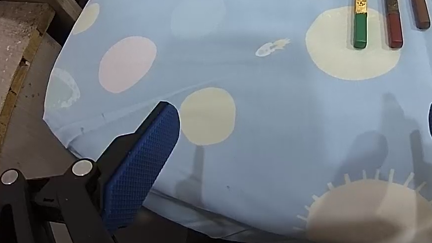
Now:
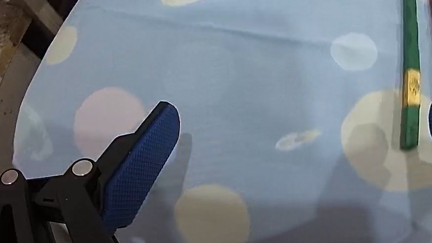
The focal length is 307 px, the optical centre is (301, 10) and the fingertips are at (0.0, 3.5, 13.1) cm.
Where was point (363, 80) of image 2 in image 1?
[322, 2]
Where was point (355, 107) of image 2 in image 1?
[316, 21]
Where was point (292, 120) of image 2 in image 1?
[268, 34]
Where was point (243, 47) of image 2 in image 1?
out of view
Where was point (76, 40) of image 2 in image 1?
[98, 11]
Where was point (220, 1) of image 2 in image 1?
out of view
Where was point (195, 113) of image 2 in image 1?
[195, 42]
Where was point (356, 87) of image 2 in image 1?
[316, 7]
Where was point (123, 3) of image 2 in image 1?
out of view
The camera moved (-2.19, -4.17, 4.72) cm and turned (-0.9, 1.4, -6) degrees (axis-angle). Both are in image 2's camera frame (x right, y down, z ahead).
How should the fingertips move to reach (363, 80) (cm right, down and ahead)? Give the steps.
Same point in image 1: (322, 2)
Lens distortion: small
Without the rotation = (322, 2) rotated by (0.9, -1.4, 6) degrees = (315, -1)
Parallax in y = -1 - 80 = -81 px
Pixels from centre = -1 - 10 = -11 px
Depth = (focal length × move down - pixels from centre × move ahead) / parallax = (307 × (-4.17) - (-11) × 4.72) / (-81) = (-1280.19 - (-51.92)) / (-81) = -1228.27 / (-81) = 15.2 cm
Right of the camera ≈ 3.2 cm
Down from the camera ≈ 3.6 cm
Offset = (right, down, depth) - fingertips = (3.2, 3.6, 15.2) - (0.0, 3.5, 13.1) = (3.2, 0.1, 2.1) cm
Between the fingers? no
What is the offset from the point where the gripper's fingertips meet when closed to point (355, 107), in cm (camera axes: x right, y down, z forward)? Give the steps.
Same point in image 1: (316, 21)
Lens distortion: small
Without the rotation = (316, 21) rotated by (0.9, -1.4, 6) degrees = (308, 17)
Parallax in y = 17 - 107 = -90 px
Pixels from centre = 17 - 10 = 7 px
Depth = (focal length × move down - pixels from centre × move ahead) / parallax = (307 × (-4.17) - 7 × 4.72) / (-90) = (-1280.19 - 33.04) / (-90) = -1313.23 / (-90) = 14.6 cm
Right of the camera ≈ 2.7 cm
Down from the camera ≈ 4.9 cm
Offset = (right, down, depth) - fingertips = (2.7, 4.9, 14.6) - (0.0, 3.5, 13.1) = (2.7, 1.4, 1.5) cm
Between the fingers? maybe
